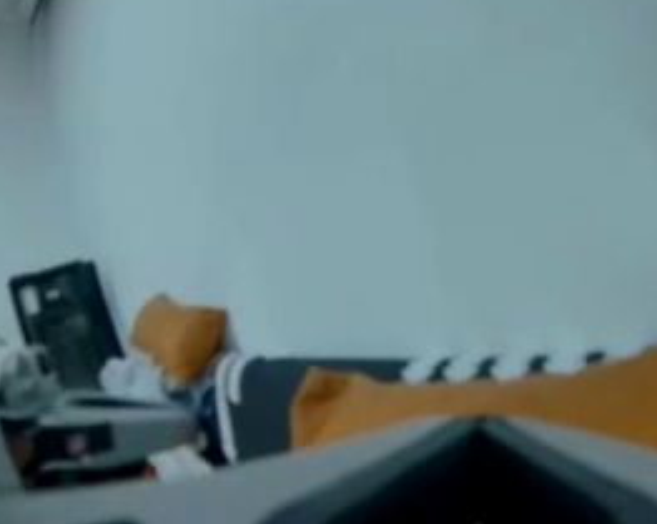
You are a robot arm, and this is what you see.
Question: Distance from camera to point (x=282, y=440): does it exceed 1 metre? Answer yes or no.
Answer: No.

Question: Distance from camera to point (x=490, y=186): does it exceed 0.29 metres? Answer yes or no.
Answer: Yes.

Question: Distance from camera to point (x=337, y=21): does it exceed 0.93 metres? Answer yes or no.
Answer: No.

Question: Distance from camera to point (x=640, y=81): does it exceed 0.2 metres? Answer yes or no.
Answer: Yes.

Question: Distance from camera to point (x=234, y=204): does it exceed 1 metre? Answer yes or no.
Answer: No.

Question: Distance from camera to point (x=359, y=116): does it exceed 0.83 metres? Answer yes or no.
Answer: No.

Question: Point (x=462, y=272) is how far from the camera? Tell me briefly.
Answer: Depth: 0.448 metres.

